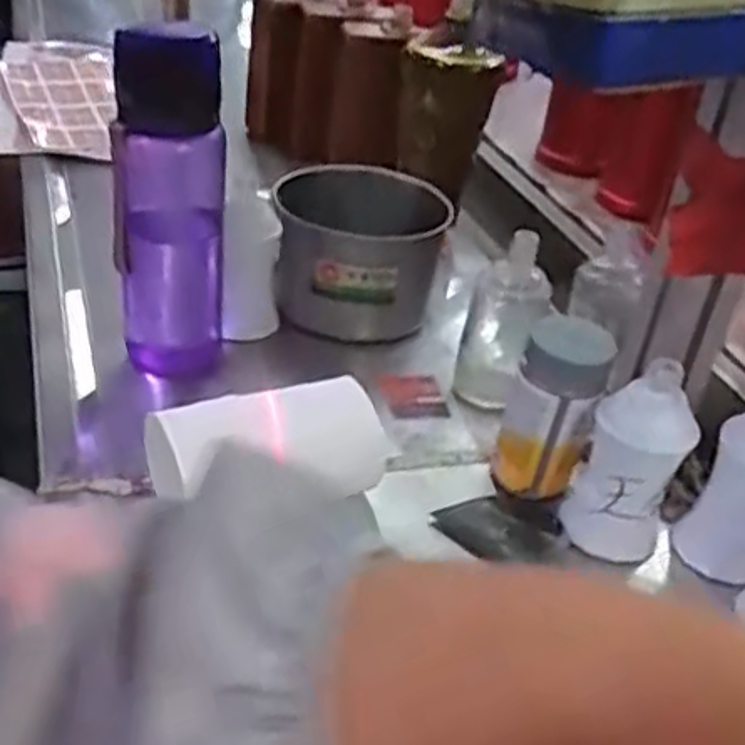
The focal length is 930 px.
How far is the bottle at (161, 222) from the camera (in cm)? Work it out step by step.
Edges: (168, 24), (168, 378)
True span: about 24.4 cm
Apparent span = 378 - 24 = 354 px
Distance from the camera = focal length * true span / apparent span = 930 * 24.4 / 354 = 64.1 cm
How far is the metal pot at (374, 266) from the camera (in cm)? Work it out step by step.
Edges: (275, 212), (454, 212)
True span: about 14.3 cm
Apparent span = 454 - 275 = 179 px
Distance from the camera = focal length * true span / apparent span = 930 * 14.3 / 179 = 74.3 cm
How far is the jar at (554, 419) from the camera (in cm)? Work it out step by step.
Edges: (580, 317), (522, 500)
True span: about 11.8 cm
Apparent span = sqrt((580 - 522)^2 + (500 - 317)^2) = 192 px
Distance from the camera = focal length * true span / apparent span = 930 * 11.8 / 192 = 57.2 cm
